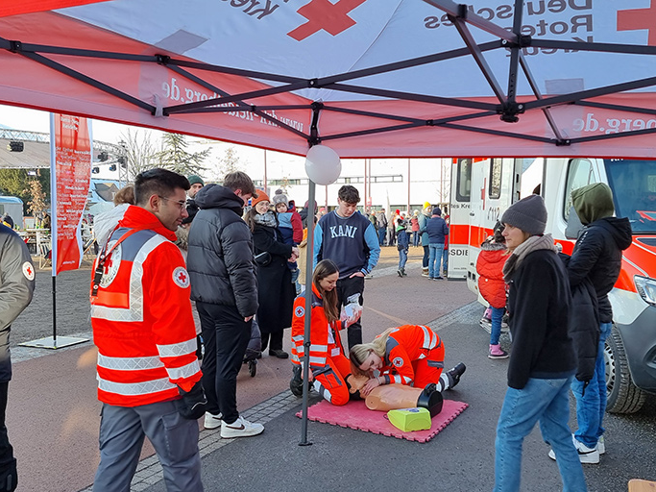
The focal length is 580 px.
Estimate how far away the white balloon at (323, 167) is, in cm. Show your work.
Edge pixels: (321, 144), (321, 185)
Real size ≈ 30.5 cm
Size in pixels = 185 - 144 = 41 px
Distance from the camera = focal length · real size / size in pixels = 580 · 30.5 / 41 = 431.5 cm
